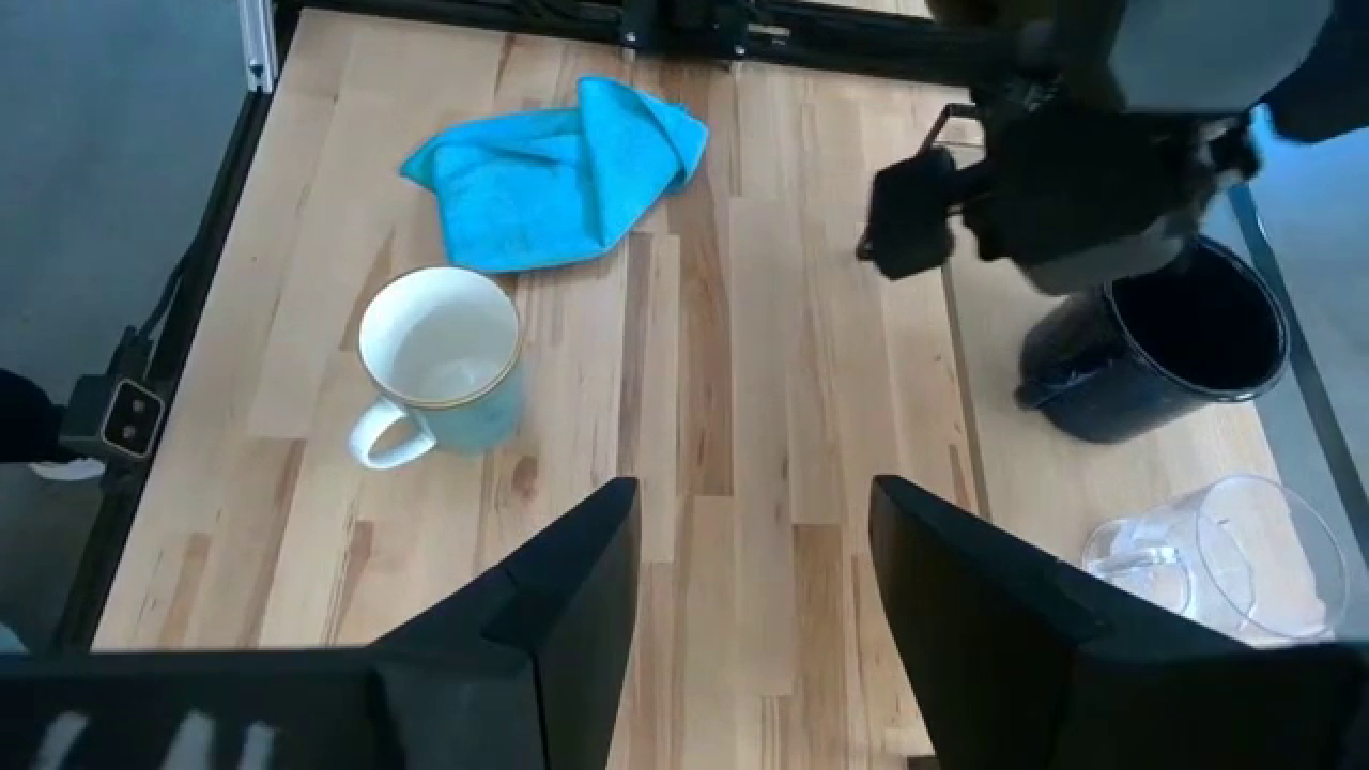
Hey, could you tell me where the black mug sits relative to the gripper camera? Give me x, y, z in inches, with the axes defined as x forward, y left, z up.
(14.4, -8.4, 0.5)
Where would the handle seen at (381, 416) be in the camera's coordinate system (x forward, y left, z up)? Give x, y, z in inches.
(16.0, 7.4, -0.7)
